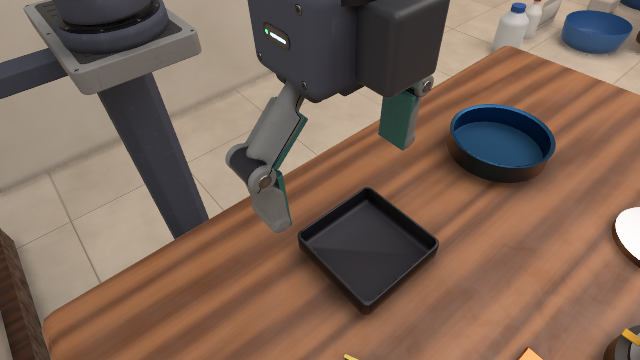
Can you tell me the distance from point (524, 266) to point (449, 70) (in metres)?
1.994

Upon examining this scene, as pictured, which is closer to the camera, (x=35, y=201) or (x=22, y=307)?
(x=22, y=307)

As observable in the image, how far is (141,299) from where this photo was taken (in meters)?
0.461

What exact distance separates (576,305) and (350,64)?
1.441 feet

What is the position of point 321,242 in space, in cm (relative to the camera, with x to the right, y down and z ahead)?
(0.2, 8.2, 50.3)

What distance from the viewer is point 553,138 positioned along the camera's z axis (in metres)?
0.580

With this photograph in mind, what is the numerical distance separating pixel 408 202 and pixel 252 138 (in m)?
0.396

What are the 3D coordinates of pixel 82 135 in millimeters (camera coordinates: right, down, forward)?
(-1100, -206, 1772)

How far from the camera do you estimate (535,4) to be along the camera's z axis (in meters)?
2.352

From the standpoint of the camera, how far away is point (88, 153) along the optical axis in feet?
6.026

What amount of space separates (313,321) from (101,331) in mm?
242

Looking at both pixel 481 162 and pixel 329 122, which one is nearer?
pixel 481 162

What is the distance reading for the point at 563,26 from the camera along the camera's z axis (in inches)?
94.82

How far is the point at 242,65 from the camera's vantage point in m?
2.130

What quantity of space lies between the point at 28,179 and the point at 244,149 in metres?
1.992

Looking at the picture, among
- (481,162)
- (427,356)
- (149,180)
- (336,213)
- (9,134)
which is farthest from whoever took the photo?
(9,134)

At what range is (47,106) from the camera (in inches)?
63.48

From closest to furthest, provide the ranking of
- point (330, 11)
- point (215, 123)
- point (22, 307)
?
point (330, 11), point (22, 307), point (215, 123)

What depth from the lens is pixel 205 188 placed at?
165.6 centimetres

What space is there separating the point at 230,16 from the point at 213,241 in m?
1.702

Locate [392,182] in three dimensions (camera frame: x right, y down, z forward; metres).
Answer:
(0.110, 0.004, 0.581)

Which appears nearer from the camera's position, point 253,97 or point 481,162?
point 481,162

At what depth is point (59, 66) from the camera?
0.500 m
